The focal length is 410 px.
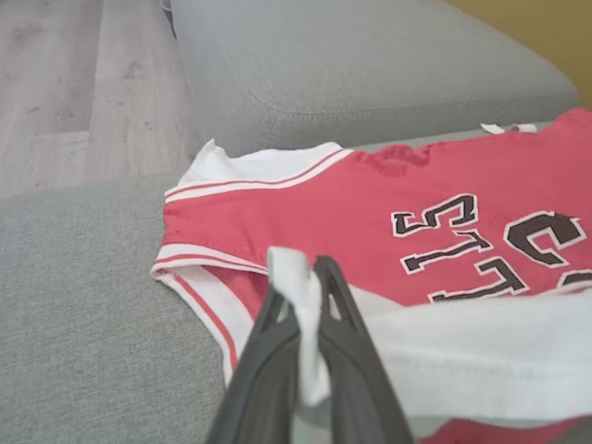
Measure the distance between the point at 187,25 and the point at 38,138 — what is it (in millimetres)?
463

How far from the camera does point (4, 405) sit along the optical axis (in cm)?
17.7

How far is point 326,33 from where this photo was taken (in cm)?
61.9

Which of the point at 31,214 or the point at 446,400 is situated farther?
the point at 31,214

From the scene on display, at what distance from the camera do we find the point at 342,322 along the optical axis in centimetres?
8.1

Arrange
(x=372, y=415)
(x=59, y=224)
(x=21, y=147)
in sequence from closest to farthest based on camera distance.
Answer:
(x=372, y=415), (x=59, y=224), (x=21, y=147)

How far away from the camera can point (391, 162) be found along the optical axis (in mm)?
326

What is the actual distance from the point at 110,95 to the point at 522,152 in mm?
1148

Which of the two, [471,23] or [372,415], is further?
[471,23]

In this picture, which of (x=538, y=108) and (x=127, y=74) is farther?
(x=127, y=74)

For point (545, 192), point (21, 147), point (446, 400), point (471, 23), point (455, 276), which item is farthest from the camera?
point (21, 147)

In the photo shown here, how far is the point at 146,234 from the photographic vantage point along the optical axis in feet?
0.875

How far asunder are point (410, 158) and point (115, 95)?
1094 mm

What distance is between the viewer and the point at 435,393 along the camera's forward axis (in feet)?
0.337

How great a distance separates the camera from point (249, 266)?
0.745 ft

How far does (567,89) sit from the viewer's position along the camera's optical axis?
0.627 m

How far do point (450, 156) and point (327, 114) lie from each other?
194 millimetres

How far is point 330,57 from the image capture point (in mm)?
565

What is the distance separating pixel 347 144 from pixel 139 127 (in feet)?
2.445

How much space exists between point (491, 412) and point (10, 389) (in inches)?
7.85

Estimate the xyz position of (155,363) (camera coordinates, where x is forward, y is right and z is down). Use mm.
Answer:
(194, -67, 67)

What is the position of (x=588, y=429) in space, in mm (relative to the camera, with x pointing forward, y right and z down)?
(177, 134, 95)

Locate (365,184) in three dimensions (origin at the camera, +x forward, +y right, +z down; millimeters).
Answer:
(306, 52, -28)
